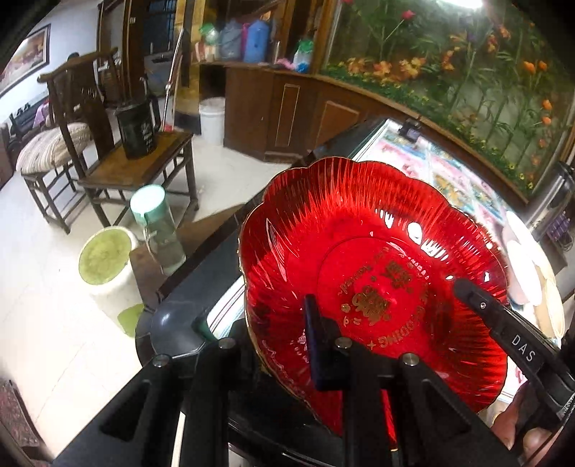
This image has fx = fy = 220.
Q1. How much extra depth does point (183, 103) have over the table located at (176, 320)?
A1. About 1.474 metres.

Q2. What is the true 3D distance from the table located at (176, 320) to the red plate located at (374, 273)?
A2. About 0.153 metres.

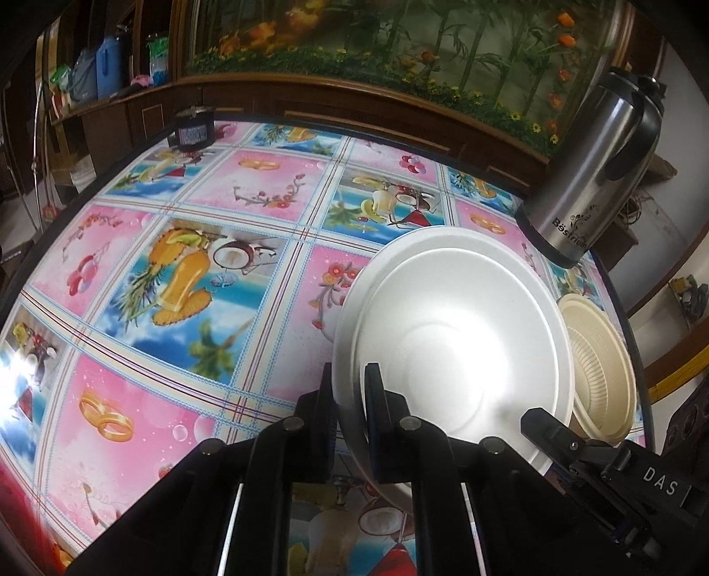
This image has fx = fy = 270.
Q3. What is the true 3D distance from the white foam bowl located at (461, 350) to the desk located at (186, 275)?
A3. About 0.202 metres.

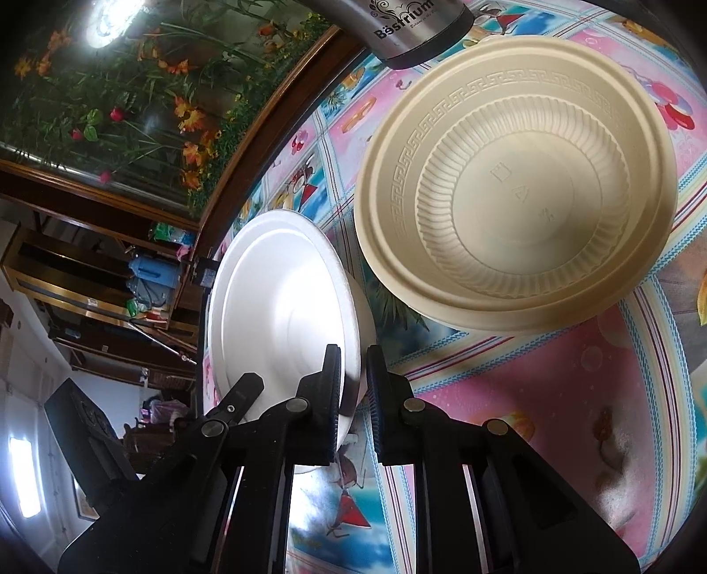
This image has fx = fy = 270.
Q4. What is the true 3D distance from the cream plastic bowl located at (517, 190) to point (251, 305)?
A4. About 0.198 metres.

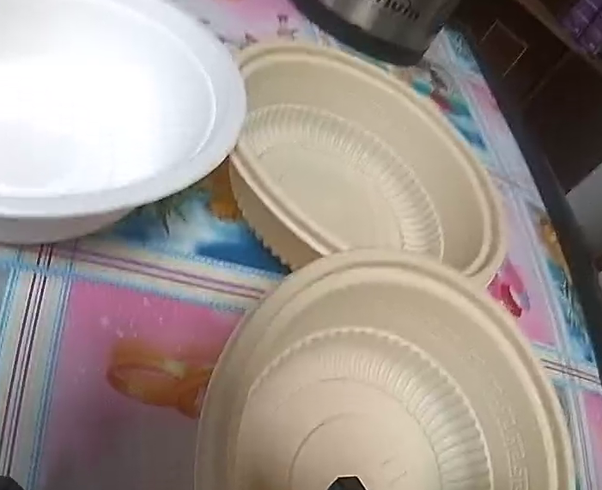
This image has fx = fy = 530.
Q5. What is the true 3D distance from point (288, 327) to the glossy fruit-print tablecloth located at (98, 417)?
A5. About 0.067 metres.

